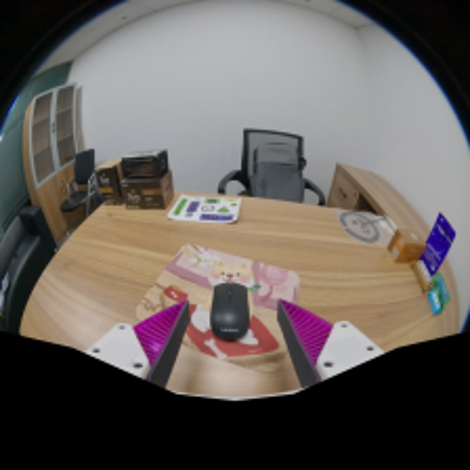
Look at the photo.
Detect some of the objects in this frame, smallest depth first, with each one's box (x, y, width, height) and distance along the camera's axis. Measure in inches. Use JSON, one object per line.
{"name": "black computer mouse", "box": [210, 283, 40, 57], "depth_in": 9.6}
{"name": "brown cardboard box", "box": [97, 159, 25, 47], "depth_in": 18.6}
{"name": "brown cardboard box", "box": [122, 170, 52, 40], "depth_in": 19.5}
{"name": "white printed paper sheet", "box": [168, 195, 73, 27], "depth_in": 21.4}
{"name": "black chair", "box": [218, 128, 107, 78], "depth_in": 42.1}

